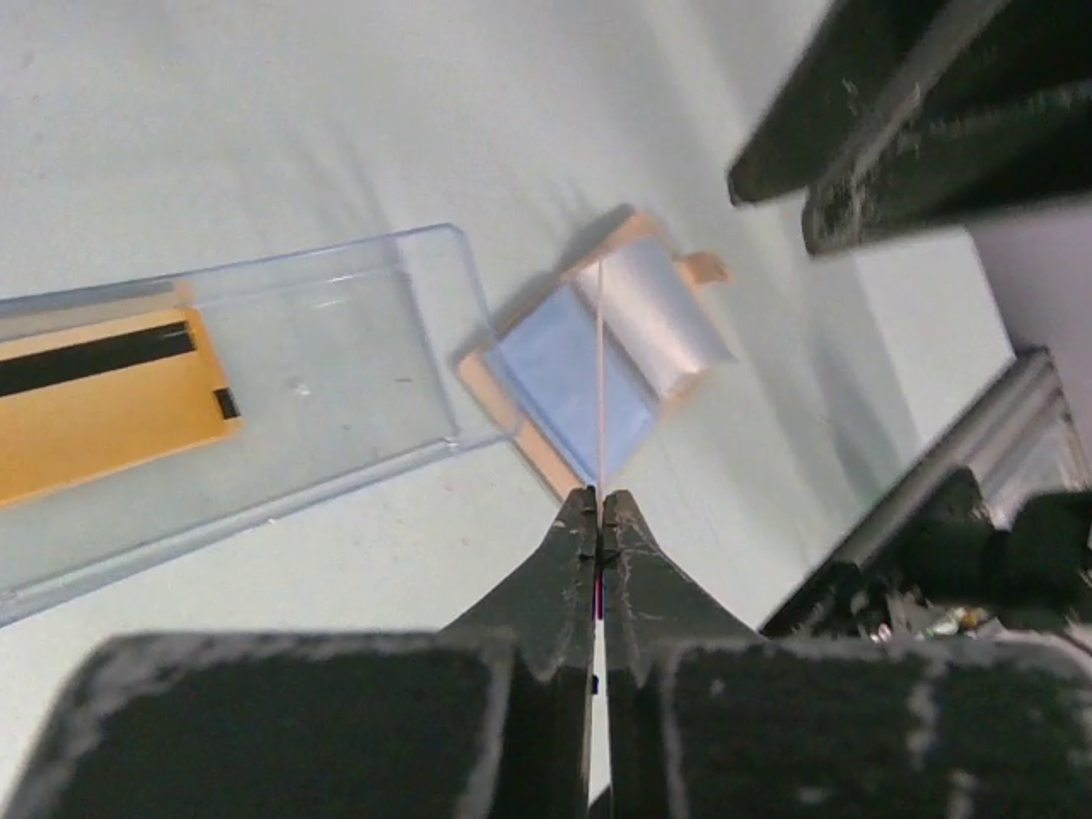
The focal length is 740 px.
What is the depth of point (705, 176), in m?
0.488
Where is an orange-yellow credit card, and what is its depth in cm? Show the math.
Pixel: (65, 405)
Edge pixels: (53, 332), (98, 477)
Size in the image = √((98 - 53)² + (477 - 332)²) = 152 px
Real size ≈ 5.7 cm
Depth = focal length × real size / size in the image = 740 × 5.7 / 152 = 27.8 cm
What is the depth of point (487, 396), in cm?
37.8
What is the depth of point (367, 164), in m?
0.355
